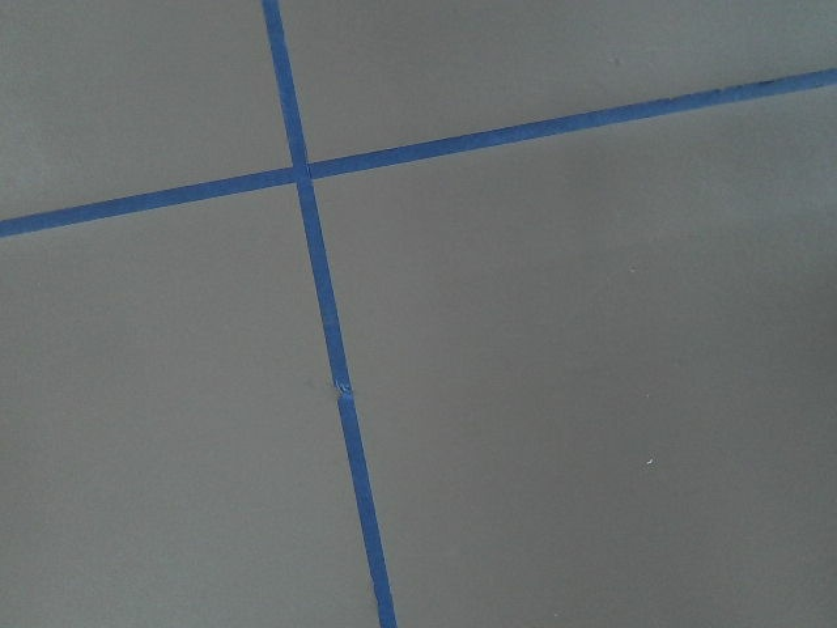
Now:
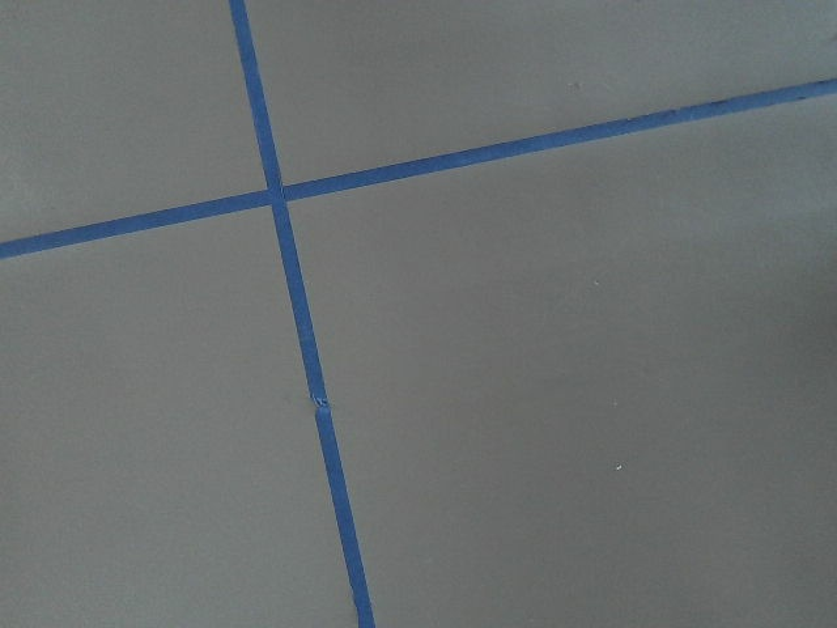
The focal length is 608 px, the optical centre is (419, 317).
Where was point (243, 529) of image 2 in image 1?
[263, 516]
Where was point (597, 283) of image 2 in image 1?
[632, 270]
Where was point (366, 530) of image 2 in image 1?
[388, 520]
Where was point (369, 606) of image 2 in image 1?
[390, 597]
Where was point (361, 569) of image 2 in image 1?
[382, 560]
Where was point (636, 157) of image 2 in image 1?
[677, 139]
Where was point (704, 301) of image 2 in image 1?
[744, 292]
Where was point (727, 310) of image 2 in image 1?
[768, 302]
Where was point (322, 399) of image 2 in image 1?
[345, 385]
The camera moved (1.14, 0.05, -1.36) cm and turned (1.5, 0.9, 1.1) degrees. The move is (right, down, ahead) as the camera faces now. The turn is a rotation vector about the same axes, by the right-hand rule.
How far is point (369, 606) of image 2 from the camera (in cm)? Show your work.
In image 1: (390, 597)
Lens distortion: small
Corrected for the turn = (390, 597) rotated by (-1.5, -0.9, -1.1) degrees = (386, 617)
Shift in x = 386 - 369 = 17 px
Pixels from centre = 386 - 419 = -33 px
Depth = (focal length × move right - pixels from centre × move ahead) / shift = (608 × 1.14 - (-33) × (-1.36)) / 17 = (693.12 - 44.88) / 17 = 648.24 / 17 = 38.1 cm
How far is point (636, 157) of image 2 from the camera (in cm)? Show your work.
In image 1: (677, 139)
Lens distortion: small
Corrected for the turn = (677, 139) rotated by (-1.5, -0.9, -1.1) degrees = (661, 152)
Shift in x = 661 - 636 = 25 px
Pixels from centre = 661 - 419 = 242 px
Depth = (focal length × move right - pixels from centre × move ahead) / shift = (608 × 1.14 - 242 × (-1.36)) / 25 = (693.12 - (-329.12)) / 25 = 1022.24 / 25 = 40.9 cm
